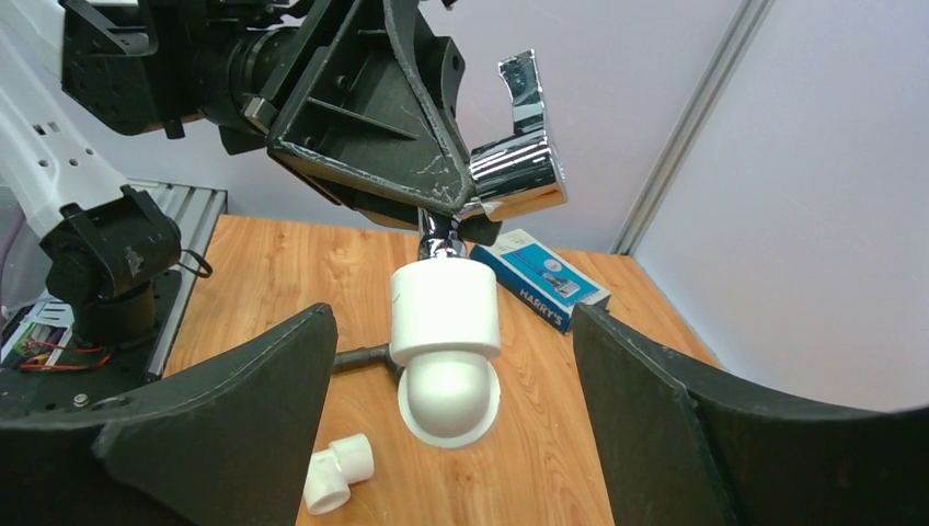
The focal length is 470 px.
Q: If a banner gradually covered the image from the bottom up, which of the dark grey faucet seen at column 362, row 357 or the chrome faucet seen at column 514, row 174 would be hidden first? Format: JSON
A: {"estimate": "the dark grey faucet"}
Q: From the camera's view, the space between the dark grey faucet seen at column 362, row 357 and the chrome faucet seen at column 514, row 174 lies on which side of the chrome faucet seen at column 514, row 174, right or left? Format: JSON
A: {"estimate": "left"}
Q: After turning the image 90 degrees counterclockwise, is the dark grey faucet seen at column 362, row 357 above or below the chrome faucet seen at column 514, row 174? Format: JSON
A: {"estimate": "below"}
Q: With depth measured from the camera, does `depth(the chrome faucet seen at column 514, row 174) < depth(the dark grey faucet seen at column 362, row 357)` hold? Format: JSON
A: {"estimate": "yes"}
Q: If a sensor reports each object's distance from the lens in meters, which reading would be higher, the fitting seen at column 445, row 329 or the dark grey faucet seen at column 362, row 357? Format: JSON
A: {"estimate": "the dark grey faucet"}
